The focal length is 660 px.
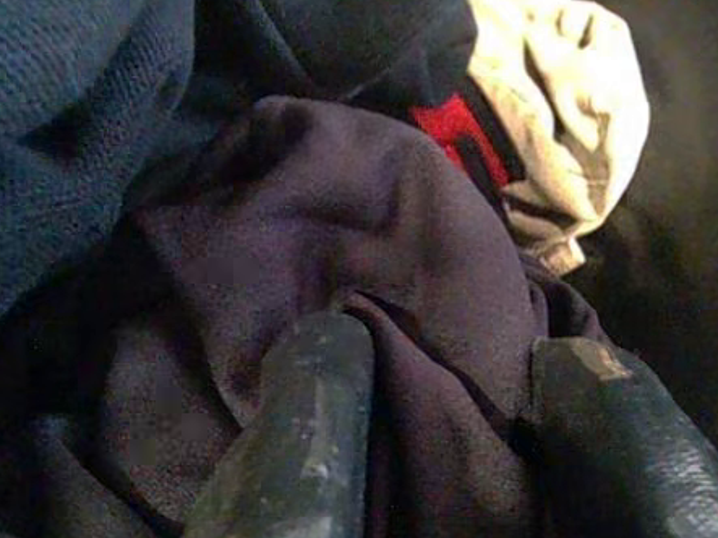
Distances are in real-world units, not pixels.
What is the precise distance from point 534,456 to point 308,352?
1.38 inches

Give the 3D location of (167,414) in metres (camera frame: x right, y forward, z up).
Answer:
(-0.029, 0.102, -0.022)

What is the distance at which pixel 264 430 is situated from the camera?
6.9cm

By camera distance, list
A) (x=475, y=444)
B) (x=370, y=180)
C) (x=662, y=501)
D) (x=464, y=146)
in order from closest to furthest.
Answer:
(x=662, y=501) → (x=475, y=444) → (x=370, y=180) → (x=464, y=146)

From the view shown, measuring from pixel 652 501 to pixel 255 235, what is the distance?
0.242 feet

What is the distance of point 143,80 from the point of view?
10.0 centimetres

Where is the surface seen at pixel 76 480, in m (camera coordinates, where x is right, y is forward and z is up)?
(-0.042, 0.101, -0.032)

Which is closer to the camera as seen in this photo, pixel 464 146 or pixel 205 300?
pixel 205 300

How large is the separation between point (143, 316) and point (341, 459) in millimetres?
58

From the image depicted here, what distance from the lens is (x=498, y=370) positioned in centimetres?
9.5

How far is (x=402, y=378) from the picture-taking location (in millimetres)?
93

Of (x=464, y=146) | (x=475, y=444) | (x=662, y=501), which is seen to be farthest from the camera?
(x=464, y=146)

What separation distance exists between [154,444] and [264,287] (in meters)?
0.03

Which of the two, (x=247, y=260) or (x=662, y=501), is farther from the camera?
(x=247, y=260)

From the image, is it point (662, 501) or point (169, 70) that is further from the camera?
point (169, 70)

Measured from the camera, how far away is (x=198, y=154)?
13.3 cm

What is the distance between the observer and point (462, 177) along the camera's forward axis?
0.397ft

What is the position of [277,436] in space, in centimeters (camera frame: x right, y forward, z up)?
(-0.8, 6.7, -1.7)

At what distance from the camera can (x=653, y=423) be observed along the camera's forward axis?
2.75 inches

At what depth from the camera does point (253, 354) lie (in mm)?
100

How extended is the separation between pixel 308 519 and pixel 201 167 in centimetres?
8.6

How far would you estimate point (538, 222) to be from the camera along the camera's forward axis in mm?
184

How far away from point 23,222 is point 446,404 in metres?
0.06
